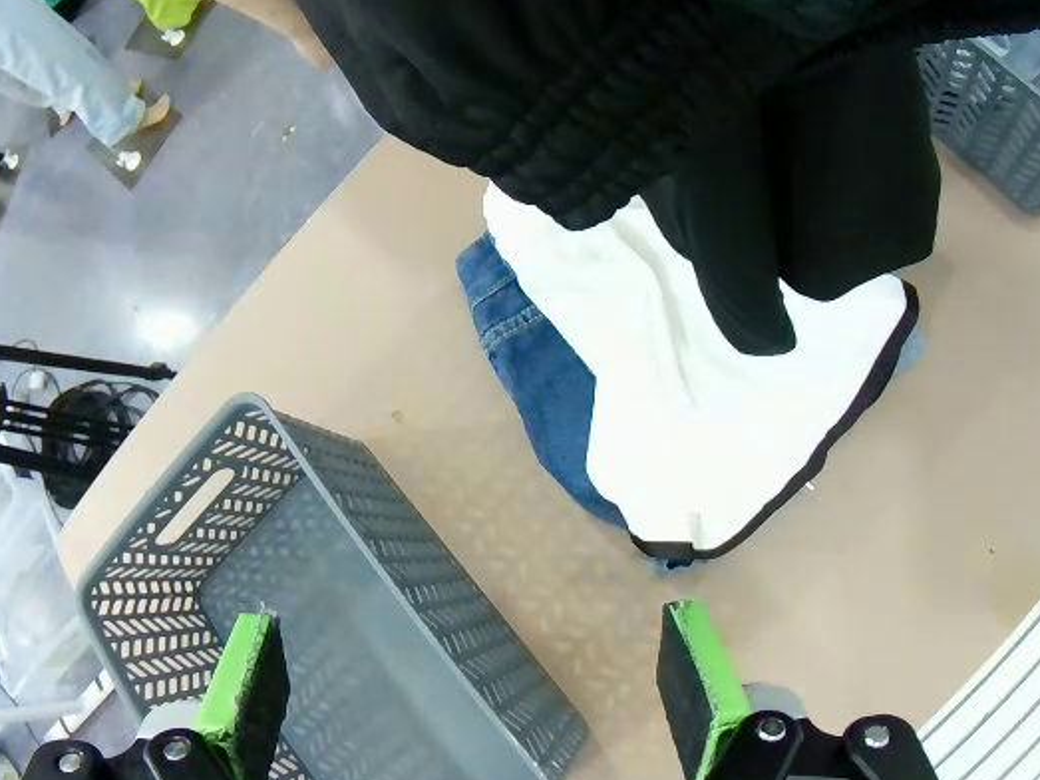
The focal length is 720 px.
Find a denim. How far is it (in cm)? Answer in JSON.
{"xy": [545, 381], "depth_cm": 45.2}
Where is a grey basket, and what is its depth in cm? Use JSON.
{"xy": [430, 739], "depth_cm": 46.8}
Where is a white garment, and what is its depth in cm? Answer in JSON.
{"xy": [704, 430], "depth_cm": 36.9}
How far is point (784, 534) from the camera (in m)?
0.408
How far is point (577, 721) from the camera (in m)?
0.426
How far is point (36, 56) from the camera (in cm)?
150.2
